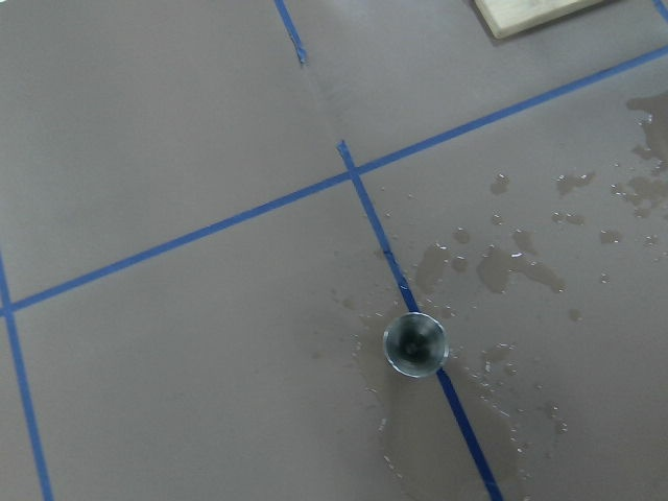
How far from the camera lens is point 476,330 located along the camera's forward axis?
47.8 cm

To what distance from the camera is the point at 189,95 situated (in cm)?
56.7

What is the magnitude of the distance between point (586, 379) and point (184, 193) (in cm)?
45.2

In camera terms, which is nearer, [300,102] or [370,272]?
[370,272]

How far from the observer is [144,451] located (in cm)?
47.5

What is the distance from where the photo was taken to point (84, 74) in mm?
585

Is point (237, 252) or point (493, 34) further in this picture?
point (493, 34)

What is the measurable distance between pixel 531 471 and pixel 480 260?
0.202 meters

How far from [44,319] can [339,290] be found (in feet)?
1.038

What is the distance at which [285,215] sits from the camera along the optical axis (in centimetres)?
52.2

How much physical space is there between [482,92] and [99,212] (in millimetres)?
446

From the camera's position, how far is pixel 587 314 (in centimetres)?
47.3

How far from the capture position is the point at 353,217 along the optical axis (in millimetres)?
516

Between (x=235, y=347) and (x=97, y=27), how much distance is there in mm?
436

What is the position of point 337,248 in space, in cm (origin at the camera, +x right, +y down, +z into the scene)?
(0.3, -0.4, 50.9)

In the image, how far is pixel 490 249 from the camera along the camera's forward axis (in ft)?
1.627

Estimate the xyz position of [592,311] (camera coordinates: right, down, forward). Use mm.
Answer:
(252, 57, 474)

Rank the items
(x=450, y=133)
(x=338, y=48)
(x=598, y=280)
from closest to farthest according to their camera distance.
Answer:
(x=598, y=280)
(x=450, y=133)
(x=338, y=48)

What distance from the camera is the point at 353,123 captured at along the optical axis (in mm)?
542

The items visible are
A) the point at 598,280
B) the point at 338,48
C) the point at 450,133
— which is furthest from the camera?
the point at 338,48

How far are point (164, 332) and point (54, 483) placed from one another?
178 millimetres

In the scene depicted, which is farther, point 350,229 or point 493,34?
point 493,34

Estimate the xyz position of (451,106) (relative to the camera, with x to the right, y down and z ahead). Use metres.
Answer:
(0.129, -0.162, 0.538)
